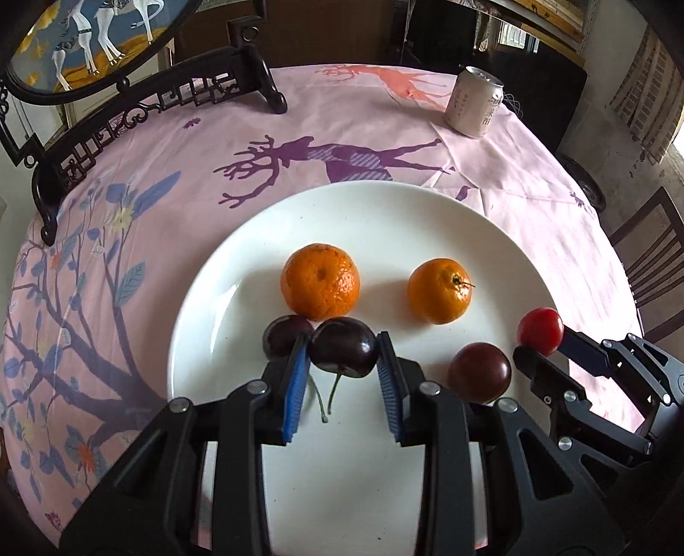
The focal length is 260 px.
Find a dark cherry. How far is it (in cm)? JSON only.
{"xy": [343, 350], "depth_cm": 10.4}
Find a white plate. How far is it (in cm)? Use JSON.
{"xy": [428, 205], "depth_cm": 18.4}
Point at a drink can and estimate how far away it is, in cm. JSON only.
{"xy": [475, 102], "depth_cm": 24.4}
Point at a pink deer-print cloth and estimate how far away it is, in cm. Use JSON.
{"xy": [172, 140], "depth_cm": 25.6}
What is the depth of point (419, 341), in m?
0.160
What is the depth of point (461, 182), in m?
0.233
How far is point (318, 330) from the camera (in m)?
0.112
